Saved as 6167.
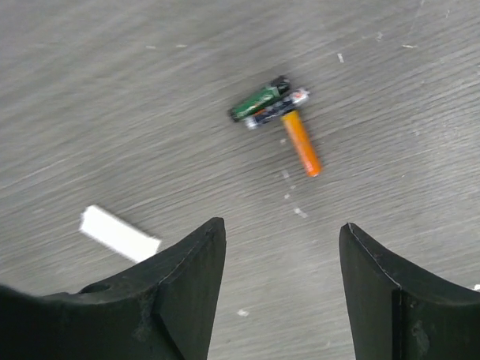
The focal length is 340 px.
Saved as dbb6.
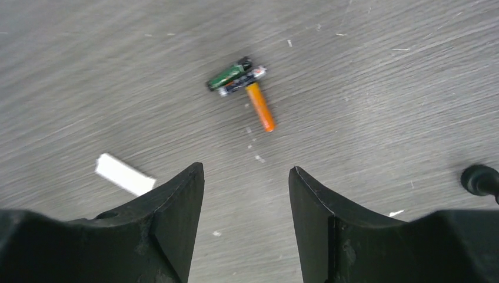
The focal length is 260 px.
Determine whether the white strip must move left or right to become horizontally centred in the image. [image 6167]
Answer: right
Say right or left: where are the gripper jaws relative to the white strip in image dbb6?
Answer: right
